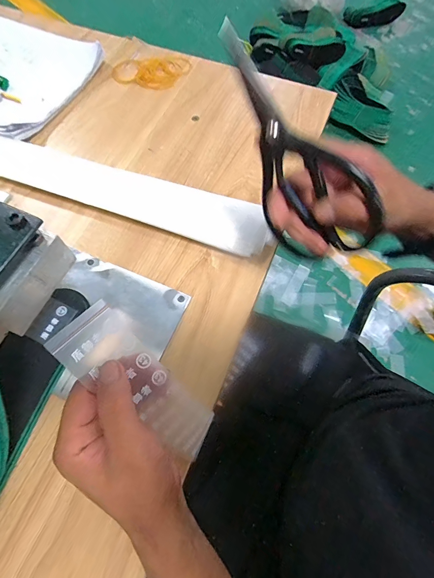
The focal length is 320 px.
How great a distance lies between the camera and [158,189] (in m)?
0.393

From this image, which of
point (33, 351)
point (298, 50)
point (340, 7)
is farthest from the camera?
point (340, 7)

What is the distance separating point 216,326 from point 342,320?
0.936 m

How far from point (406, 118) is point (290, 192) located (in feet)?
5.754

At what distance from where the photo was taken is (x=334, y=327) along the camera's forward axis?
3.735 feet

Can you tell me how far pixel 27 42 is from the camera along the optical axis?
514 millimetres

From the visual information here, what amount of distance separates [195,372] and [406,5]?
2.855 metres

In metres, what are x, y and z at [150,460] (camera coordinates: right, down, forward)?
(-0.041, 0.105, 0.196)

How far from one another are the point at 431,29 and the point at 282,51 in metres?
1.088

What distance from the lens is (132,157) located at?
0.433 m

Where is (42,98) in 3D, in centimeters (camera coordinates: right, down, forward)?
(-25.5, -27.8, 46.9)

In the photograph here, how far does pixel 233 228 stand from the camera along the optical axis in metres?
0.363

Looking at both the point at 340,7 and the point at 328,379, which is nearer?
the point at 328,379

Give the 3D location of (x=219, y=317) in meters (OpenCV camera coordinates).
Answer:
(0.003, 0.030, 0.340)

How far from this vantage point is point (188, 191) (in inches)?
15.40

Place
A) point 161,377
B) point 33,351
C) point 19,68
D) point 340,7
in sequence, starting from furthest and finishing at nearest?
point 340,7 > point 19,68 > point 33,351 > point 161,377

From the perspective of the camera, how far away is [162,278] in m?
0.358

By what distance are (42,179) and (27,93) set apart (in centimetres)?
17.7

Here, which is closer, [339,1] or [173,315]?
[173,315]

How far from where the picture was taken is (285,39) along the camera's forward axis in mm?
1697

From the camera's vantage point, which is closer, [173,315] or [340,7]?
[173,315]

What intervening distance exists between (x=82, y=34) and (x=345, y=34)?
183.2 centimetres

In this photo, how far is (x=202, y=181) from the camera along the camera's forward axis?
1.377ft
